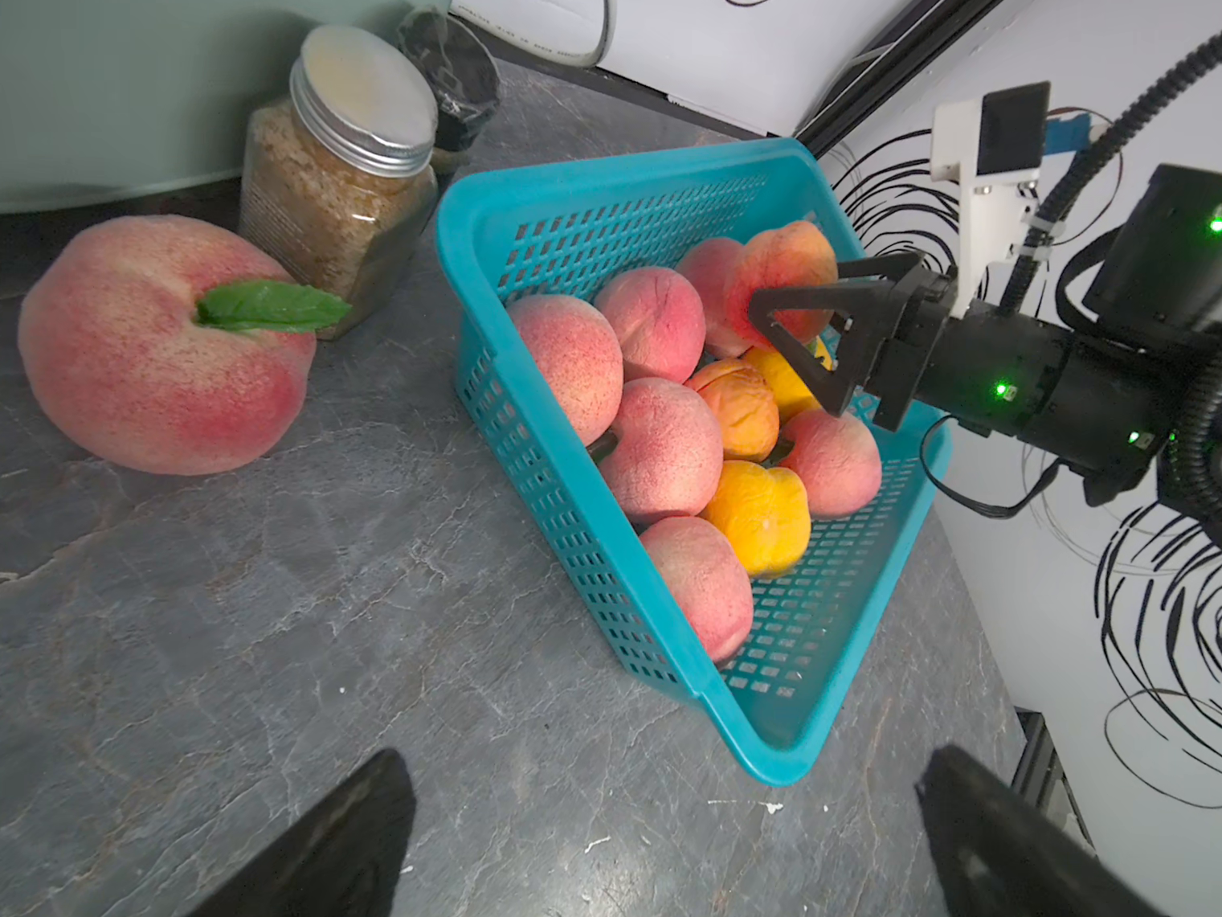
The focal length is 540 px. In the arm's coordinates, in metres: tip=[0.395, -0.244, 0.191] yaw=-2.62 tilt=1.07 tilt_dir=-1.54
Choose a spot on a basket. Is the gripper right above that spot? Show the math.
Basket: pixel (617, 173)
Where the gripper would land: (376, 745)
Gap right in the picture: about 0.034 m
Gap up in the picture: about 0.233 m
Picture right, in the arm's axes = (cos(yaw), sin(yaw)) = (cos(-2.62), sin(-2.62)) = (-0.867, -0.498)
Picture up, in the arm's axes = (-sin(yaw), cos(yaw)) = (0.498, -0.867)
Move = gap right * picture right + gap up * picture up = 0.034 * (-0.867, -0.498) + 0.233 * (0.498, -0.867) = (0.087, -0.219) m
Goal = tip + move = (0.395, -0.244) + (0.087, -0.219) = (0.482, -0.463) m
Length of the move = sqrt(0.087^2 + (-0.219)^2) = 0.236 m
Lined up (within 0.02 m)? 0.236 >= 0.02, so no
